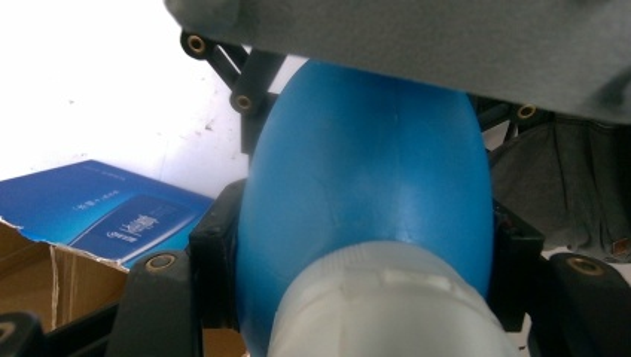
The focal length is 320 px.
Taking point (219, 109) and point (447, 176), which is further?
point (219, 109)

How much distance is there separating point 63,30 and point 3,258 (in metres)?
0.235

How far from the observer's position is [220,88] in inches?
13.71

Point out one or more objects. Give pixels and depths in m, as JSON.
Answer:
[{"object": "white cap", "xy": [380, 308], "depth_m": 0.050}, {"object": "bottle", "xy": [365, 162], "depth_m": 0.070}, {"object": "carton", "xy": [112, 216], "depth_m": 0.276}]

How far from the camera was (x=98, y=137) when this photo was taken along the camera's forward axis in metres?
0.368

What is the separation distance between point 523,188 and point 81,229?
1.816 ft

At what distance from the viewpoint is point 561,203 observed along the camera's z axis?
1.487 feet

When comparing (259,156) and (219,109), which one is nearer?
(259,156)

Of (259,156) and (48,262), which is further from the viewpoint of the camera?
(48,262)

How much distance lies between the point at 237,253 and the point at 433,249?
0.046m

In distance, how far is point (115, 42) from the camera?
1.114 feet

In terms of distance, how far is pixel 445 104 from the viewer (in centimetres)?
7.7

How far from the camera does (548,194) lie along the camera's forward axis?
46.6 centimetres

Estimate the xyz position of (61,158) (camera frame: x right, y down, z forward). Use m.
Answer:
(-0.298, -0.024, 0.376)

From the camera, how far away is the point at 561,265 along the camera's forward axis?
6.8 centimetres

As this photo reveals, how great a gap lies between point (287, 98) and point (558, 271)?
7.2 centimetres

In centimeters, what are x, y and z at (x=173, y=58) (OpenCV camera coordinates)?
(-15.2, -12.8, 34.2)

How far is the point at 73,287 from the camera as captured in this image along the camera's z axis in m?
0.254
